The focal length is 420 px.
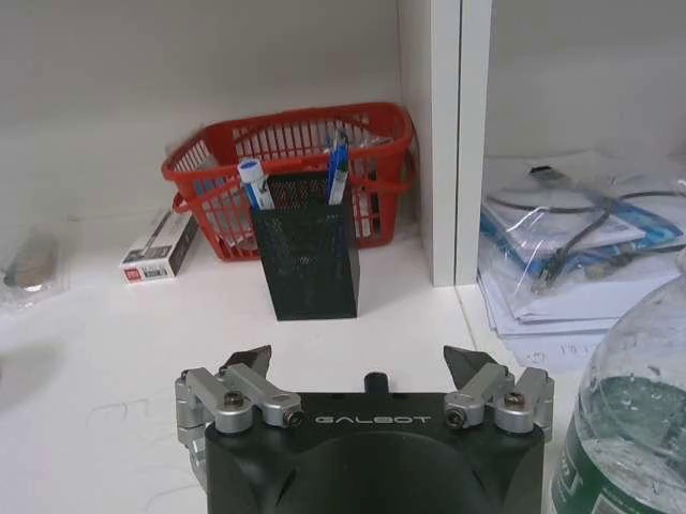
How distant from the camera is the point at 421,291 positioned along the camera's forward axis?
0.385 m

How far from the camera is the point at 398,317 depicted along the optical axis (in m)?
0.359

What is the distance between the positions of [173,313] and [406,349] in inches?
9.00

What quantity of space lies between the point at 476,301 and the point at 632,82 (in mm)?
375

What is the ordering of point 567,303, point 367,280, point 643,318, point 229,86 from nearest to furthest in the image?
point 643,318, point 567,303, point 367,280, point 229,86

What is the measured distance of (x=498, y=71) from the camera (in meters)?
0.502

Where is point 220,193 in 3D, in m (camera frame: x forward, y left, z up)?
(0.397, 0.111, 0.064)

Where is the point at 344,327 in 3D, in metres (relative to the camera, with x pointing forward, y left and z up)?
(0.359, -0.006, -0.057)

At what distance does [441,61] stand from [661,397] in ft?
0.770

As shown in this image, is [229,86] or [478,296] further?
[229,86]

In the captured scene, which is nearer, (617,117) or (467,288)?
(467,288)

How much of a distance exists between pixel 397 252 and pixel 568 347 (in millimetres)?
188

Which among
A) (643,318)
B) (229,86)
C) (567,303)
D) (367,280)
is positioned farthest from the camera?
(229,86)

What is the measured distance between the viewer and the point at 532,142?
1.807ft

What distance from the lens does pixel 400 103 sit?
51.7cm

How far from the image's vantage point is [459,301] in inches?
14.42

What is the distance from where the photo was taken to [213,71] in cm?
50.6

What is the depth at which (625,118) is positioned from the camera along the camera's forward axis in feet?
1.732

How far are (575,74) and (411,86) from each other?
9.41 inches

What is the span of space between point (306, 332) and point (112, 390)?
161mm

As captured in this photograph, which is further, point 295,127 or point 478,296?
point 295,127

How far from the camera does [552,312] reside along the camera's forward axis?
1.052 feet

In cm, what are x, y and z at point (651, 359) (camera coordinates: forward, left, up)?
(13.3, -10.0, -3.1)
